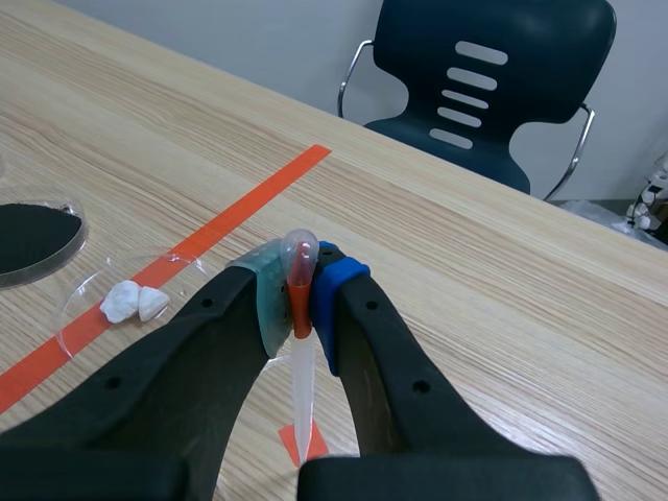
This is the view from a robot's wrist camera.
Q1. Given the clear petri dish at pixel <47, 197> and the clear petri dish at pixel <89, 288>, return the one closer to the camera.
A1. clear petri dish at pixel <89, 288>

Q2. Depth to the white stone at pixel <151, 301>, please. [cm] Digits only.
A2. 24

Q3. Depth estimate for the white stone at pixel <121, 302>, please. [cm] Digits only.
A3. 24

